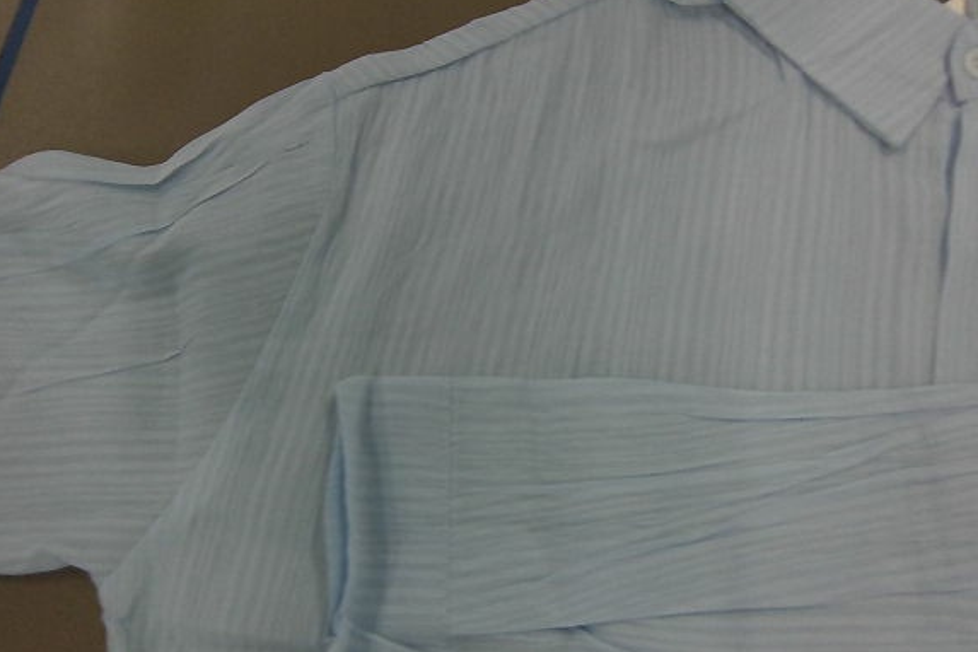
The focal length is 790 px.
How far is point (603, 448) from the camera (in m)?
0.278
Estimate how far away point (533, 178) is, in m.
0.312
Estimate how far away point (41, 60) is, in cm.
36.9
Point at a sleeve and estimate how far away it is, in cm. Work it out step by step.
Location: (84, 304)
Edge pixels: (109, 161), (109, 570)
Apparent size = 570 - 161 = 409 px
Physical size ≈ 17.2 cm
Depth = focal length · physical size / apparent size = 790 · 17.2 / 409 = 33.2 cm
